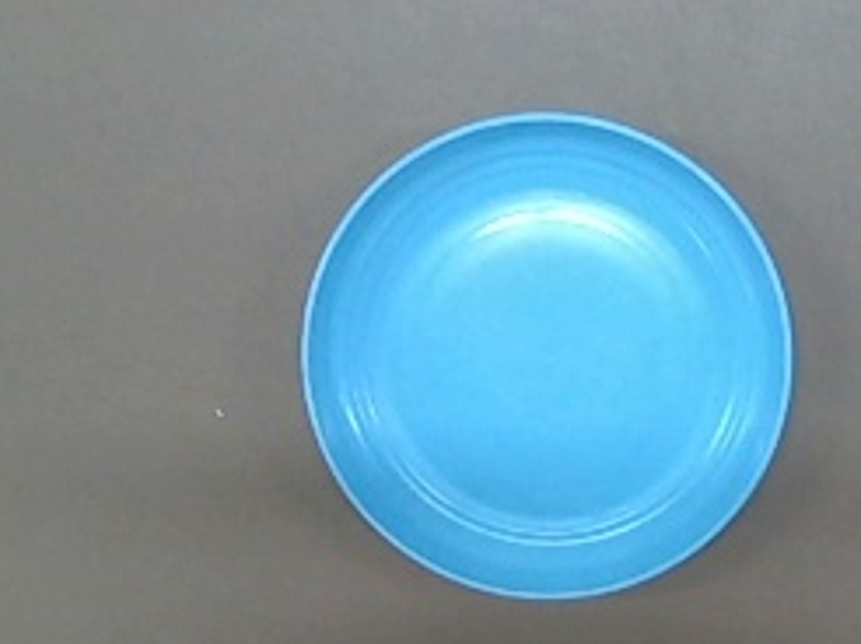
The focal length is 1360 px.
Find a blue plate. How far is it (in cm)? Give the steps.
Position in the image: (547, 404)
Edge pixels: (302, 357), (792, 357)
Span in the image = 792 - 302 = 490 px
True span ≈ 19.7 cm
Distance = focal length × true span / span in the image = 1360 × 19.7 / 490 = 54.7 cm
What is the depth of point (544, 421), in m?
0.566
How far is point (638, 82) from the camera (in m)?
0.551
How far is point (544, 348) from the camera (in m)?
0.562
